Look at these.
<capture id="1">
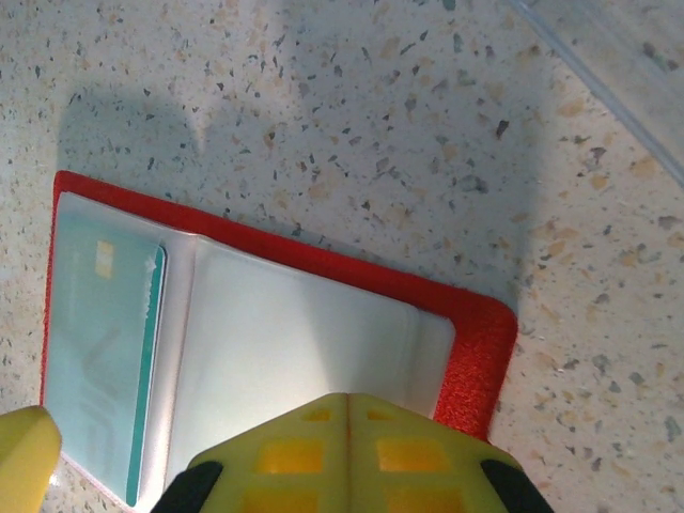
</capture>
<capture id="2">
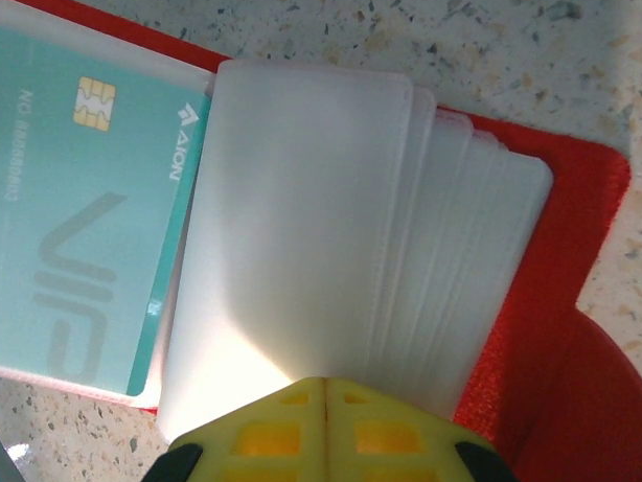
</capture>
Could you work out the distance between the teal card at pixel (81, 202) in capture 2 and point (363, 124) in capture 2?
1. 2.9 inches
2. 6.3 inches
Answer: 1.
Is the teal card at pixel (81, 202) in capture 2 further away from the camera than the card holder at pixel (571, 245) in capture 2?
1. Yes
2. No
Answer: 1.
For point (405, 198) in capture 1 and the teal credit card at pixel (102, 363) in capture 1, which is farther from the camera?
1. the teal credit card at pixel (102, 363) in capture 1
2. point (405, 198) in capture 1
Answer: 1.
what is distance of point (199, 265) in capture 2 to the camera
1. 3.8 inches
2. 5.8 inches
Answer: 1.
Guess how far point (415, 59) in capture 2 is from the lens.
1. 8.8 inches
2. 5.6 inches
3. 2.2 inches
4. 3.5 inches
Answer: 4.
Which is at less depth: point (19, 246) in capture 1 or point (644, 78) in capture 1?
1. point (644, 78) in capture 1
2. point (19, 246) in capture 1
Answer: 1.
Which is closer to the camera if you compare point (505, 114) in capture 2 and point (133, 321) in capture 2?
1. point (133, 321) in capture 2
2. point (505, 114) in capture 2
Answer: 2.
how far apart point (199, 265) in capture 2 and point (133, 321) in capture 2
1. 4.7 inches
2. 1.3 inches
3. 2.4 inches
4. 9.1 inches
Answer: 2.
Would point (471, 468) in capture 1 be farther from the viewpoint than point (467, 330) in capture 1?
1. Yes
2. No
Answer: 2.
